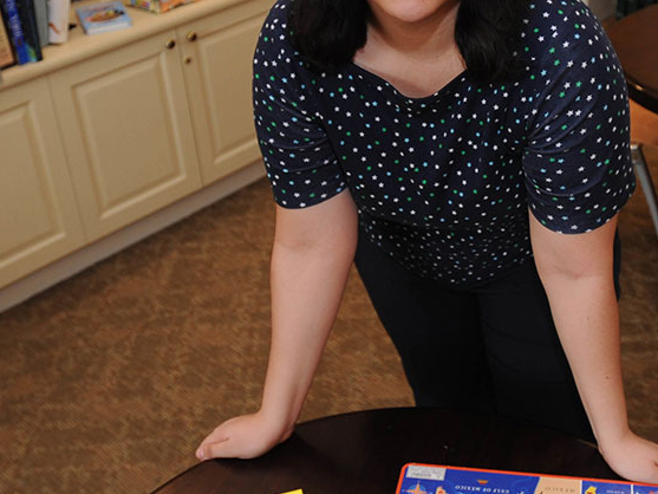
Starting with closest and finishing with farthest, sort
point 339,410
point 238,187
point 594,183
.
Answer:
point 594,183 → point 339,410 → point 238,187

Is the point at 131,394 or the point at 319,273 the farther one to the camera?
the point at 131,394

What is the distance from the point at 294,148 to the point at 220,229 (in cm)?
198

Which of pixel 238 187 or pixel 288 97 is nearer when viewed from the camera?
pixel 288 97

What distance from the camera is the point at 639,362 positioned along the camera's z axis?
2.51m

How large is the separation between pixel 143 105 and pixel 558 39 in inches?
81.4

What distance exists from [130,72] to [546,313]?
1.87m

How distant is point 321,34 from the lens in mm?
1262

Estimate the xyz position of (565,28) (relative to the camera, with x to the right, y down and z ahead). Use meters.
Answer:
(0.29, -0.27, 1.20)

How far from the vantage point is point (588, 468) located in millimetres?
1280

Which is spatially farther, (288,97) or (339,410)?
(339,410)

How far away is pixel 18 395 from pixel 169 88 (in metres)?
1.00

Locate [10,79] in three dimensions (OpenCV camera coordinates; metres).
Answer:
(-0.83, -0.44, 2.75)

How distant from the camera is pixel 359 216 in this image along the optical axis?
5.23ft

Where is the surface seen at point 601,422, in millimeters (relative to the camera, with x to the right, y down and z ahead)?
(356, 230, 1294)

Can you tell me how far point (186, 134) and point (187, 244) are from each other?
13.6 inches

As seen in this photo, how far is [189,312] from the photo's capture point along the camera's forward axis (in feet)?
9.65

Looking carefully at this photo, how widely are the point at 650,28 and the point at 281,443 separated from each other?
5.41ft

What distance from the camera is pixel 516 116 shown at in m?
1.24

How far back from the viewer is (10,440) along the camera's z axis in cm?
258

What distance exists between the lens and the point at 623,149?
1.23m

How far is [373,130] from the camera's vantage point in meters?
1.33

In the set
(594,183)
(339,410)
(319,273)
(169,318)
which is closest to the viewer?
(594,183)
